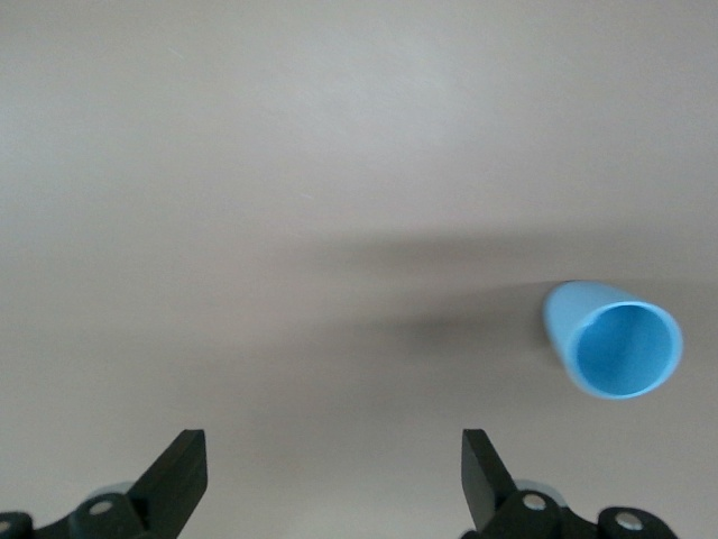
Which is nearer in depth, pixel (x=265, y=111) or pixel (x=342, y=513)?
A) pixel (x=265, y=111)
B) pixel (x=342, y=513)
A
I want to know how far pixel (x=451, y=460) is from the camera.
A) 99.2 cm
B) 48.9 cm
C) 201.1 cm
B
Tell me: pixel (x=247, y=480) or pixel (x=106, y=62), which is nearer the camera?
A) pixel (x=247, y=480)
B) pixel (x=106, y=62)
B
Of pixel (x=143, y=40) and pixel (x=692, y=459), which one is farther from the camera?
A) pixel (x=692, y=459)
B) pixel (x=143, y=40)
A
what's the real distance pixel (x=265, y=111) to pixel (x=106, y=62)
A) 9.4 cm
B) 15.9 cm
B
